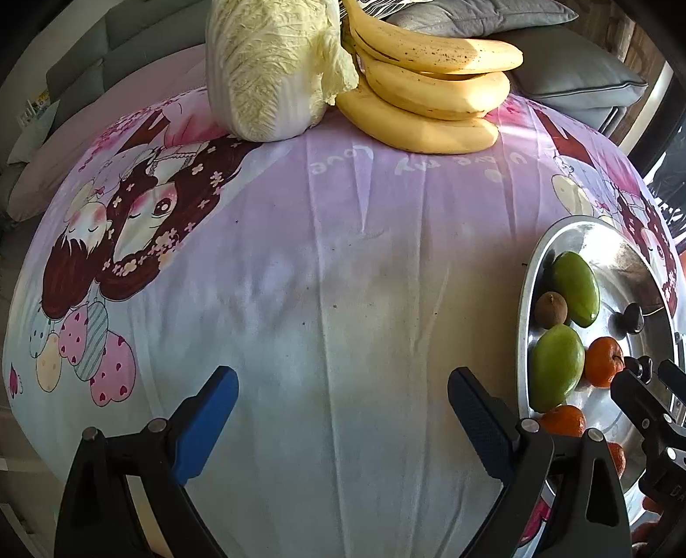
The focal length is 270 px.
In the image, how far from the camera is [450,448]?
0.119 meters

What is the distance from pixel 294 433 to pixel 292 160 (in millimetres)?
204

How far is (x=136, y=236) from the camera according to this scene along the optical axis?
0.194m

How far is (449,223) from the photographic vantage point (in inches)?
7.04

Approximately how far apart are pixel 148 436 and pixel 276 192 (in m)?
0.181

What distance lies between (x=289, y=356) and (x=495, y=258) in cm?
15.2

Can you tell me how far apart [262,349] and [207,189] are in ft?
0.497

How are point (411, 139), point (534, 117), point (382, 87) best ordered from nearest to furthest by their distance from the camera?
point (382, 87), point (411, 139), point (534, 117)

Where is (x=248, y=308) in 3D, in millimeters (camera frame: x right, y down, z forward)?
(-59, 18, 160)

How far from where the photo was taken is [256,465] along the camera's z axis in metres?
0.120

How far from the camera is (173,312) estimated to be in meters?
0.161

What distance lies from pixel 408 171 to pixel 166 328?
21.9 cm

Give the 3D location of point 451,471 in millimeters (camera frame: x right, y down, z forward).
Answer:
(62, 107, 113)

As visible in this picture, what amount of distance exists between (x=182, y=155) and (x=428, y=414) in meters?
0.317

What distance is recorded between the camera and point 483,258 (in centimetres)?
16.7

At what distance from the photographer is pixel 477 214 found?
0.594ft

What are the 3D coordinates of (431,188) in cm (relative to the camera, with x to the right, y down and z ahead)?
(6.8, -7.1, 19.3)

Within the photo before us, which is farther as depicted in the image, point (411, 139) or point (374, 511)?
point (411, 139)

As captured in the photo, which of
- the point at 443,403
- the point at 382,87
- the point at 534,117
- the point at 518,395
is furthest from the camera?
the point at 534,117

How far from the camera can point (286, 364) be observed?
145 mm

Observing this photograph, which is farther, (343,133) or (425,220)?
(343,133)

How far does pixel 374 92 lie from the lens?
18.7cm

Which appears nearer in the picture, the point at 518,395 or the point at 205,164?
the point at 518,395
